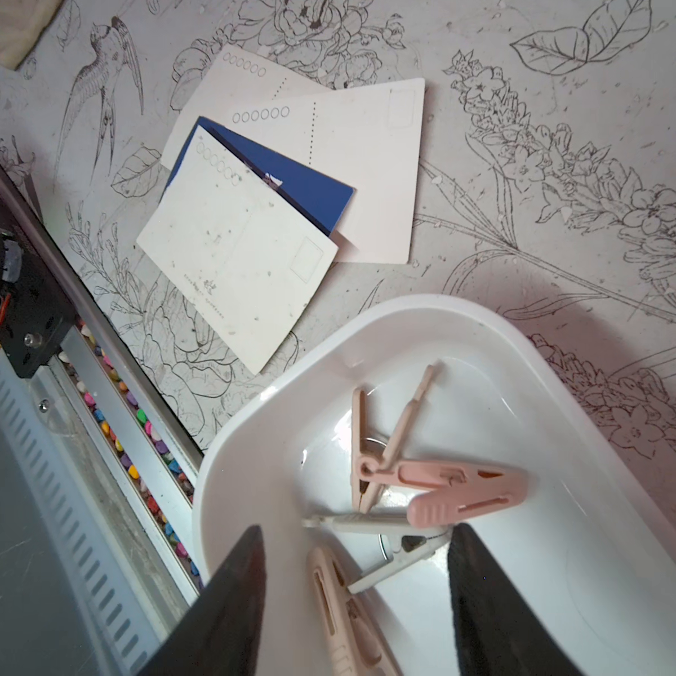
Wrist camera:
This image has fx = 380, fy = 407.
fingers-to-white tray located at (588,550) vertical offset, gripper frame: Down: 71 millimetres
range to the pinkish clothespin located at (468,489) from gripper tips: 93 millimetres
TCP to the white tray along tool axis: 50 millimetres
the white tray left/right of gripper: Right
